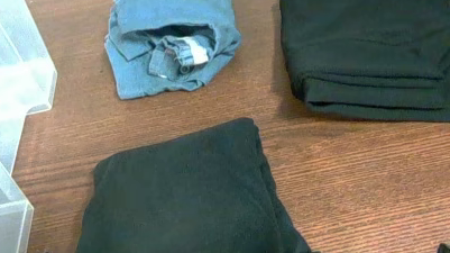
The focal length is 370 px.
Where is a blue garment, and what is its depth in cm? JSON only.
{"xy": [173, 38], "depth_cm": 31.0}
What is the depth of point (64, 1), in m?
0.460
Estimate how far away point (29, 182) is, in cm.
27.7
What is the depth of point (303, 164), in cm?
26.1
